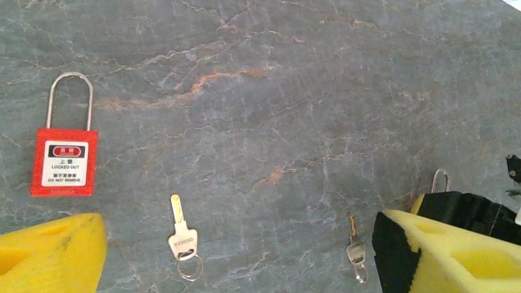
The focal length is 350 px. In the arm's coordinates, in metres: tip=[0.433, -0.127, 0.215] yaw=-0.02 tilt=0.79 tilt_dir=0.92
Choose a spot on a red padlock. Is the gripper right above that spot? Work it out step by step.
Red padlock: at (66, 152)
Going straight down, the gripper lands at: (110, 184)
Offset right in the picture: about -0.033 m
Offset up in the picture: about 0.024 m
Picture right, in the arm's axes = (cos(yaw), sin(yaw)) = (cos(-0.02), sin(-0.02)) = (1.000, -0.020)
Picture up, in the arm's axes = (-sin(yaw), cos(yaw)) = (0.020, 1.000)
Move = offset right * picture right + offset up * picture up = -0.033 * (1.000, -0.020) + 0.024 * (0.020, 1.000) = (-0.033, 0.025) m
Target = tip + move = (0.433, -0.127) + (-0.033, 0.025) = (0.400, -0.102) m
Length of the move = sqrt((-0.033)^2 + 0.025^2) = 0.041 m
Lined up (within 0.02 m)? 0.041 >= 0.02, so no
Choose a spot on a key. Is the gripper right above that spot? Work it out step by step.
Key: at (355, 250)
Going straight down, the gripper lands at: (110, 184)
Offset right in the picture: about 0.250 m
Offset up in the picture: about -0.080 m
Picture right, in the arm's axes = (cos(yaw), sin(yaw)) = (cos(-0.02), sin(-0.02)) = (1.000, -0.020)
Picture up, in the arm's axes = (-sin(yaw), cos(yaw)) = (0.020, 1.000)
Move = offset right * picture right + offset up * picture up = 0.250 * (1.000, -0.020) + (-0.080) * (0.020, 1.000) = (0.248, -0.085) m
Target = tip + move = (0.433, -0.127) + (0.248, -0.085) = (0.681, -0.212) m
Length of the move = sqrt(0.248^2 + (-0.085)^2) = 0.262 m
Lined up (within 0.02 m)? 0.262 >= 0.02, so no
